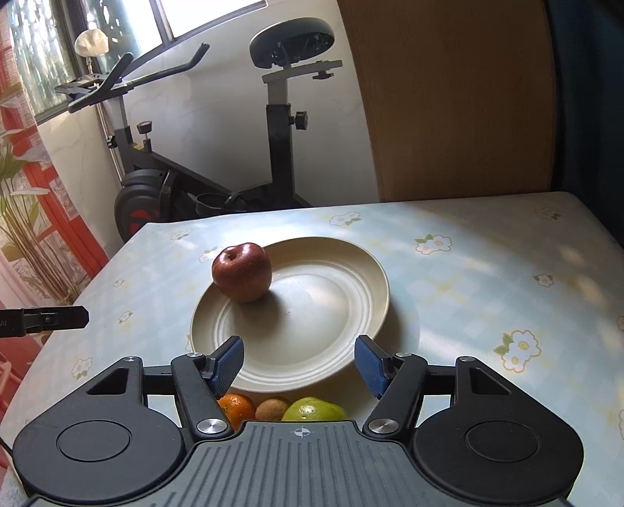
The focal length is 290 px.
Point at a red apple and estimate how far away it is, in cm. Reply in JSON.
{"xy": [241, 270], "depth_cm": 28.5}
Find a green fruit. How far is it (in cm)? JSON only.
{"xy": [306, 409], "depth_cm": 17.0}
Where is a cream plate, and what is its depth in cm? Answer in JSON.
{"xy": [328, 295], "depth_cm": 29.5}
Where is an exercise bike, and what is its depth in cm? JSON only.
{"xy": [159, 189], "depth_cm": 90.3}
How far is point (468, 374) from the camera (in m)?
0.08
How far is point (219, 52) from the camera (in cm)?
80.7
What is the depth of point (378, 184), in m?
0.44
